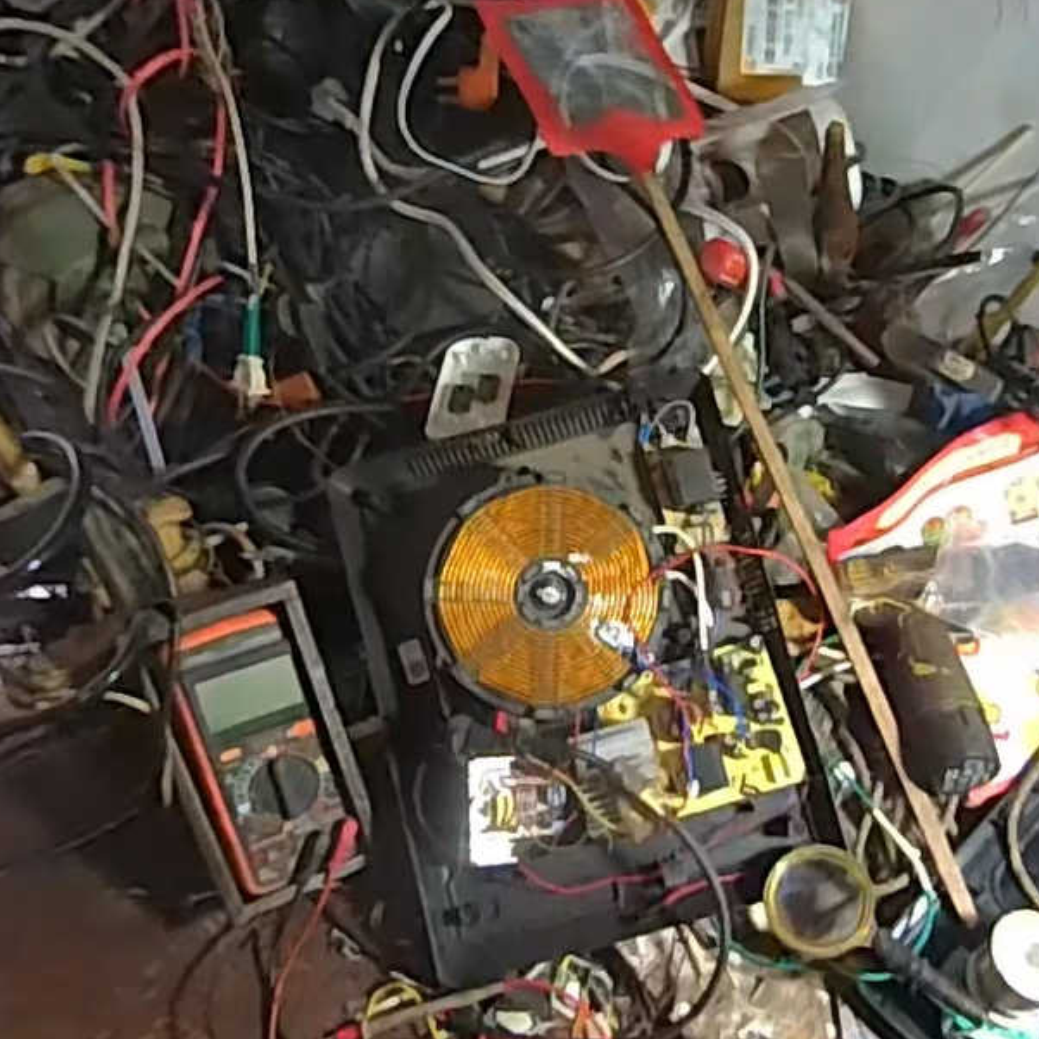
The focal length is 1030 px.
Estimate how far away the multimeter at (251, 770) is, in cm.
67.5
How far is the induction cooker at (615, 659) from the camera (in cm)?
69.2
